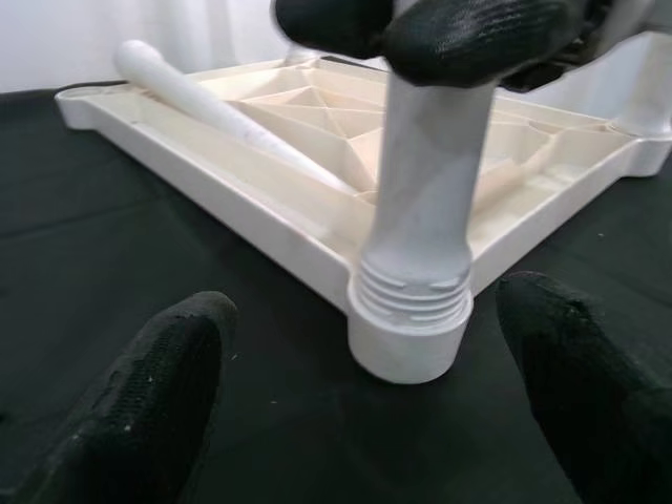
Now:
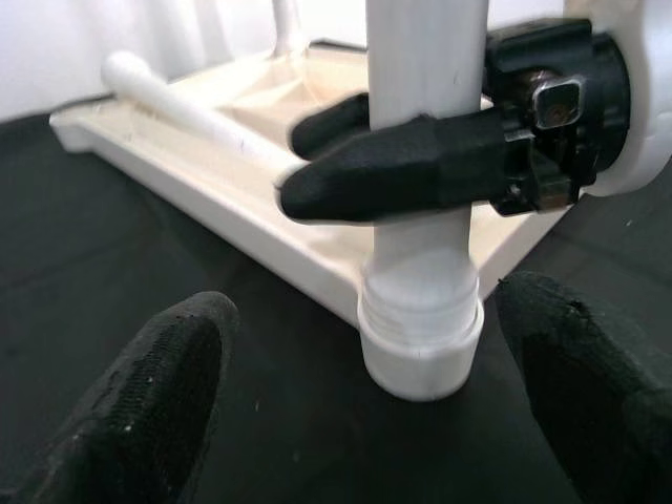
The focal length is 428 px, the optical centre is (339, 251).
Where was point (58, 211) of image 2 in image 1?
[53, 180]
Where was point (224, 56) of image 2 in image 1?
[232, 59]
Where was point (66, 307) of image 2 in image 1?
[54, 265]
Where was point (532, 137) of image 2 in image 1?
moved
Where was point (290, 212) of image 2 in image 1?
moved
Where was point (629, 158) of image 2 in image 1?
moved
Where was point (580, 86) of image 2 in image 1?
moved
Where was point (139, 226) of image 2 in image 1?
[135, 199]
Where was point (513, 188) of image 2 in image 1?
moved
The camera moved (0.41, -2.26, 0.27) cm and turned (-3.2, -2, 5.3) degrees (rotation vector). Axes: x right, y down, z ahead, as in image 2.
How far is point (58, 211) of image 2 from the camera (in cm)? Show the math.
Same point in image 1: (53, 180)
Lens distortion: small
Corrected for the turn = (53, 180) rotated by (3.2, 2, -5.3) degrees = (65, 183)
Parallax in y = 183 - 211 = -28 px
Pixels from centre = 183 - 251 = -68 px
Depth = (focal length · move down - pixels from centre · move ahead) / parallax = (428 · (-2.26) - (-68) · 0.27) / (-28) = (-967.28 - (-18.36)) / (-28) = -948.92 / (-28) = 33.9 cm
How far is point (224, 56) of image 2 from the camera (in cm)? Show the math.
Same point in image 1: (232, 59)
Lens distortion: small
Corrected for the turn = (232, 59) rotated by (3.2, 2, -5.3) degrees = (226, 42)
Parallax in y = 42 - 56 = -14 px
Pixels from centre = 42 - 251 = -209 px
Depth = (focal length · move down - pixels from centre · move ahead) / parallax = (428 · (-2.26) - (-209) · 0.27) / (-14) = (-967.28 - (-56.43)) / (-14) = -910.85 / (-14) = 65.1 cm
